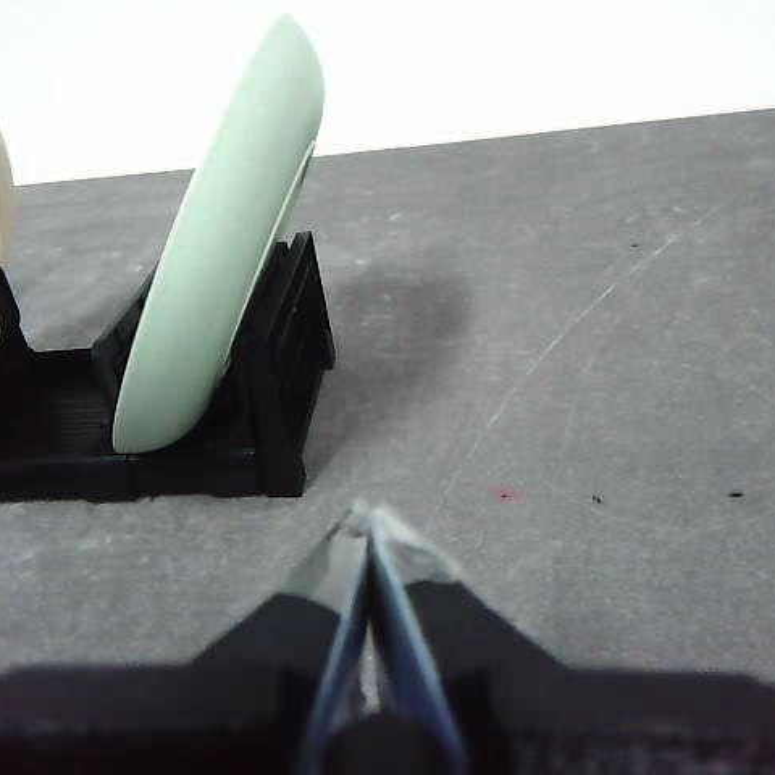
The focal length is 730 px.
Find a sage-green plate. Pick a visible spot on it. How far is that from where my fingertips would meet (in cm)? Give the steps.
Where the fingertips would meet: at (370, 525), depth ≈ 13.4 cm
Sage-green plate: at (246, 186), depth ≈ 24.1 cm
Ahead = object depth − fingertip depth = 24.1 − 13.4 = 10.7 cm
Right of the fingertips ≈ -4.1 cm
Down from the fingertips ≈ -9.2 cm
Straight-line distance = √(ahead² + right² + down²) = √(10.7² + (-4.1)² + (-9.2)²) = 14.7 cm
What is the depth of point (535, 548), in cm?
28.0
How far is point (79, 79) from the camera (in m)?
0.75
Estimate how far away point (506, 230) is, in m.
0.53
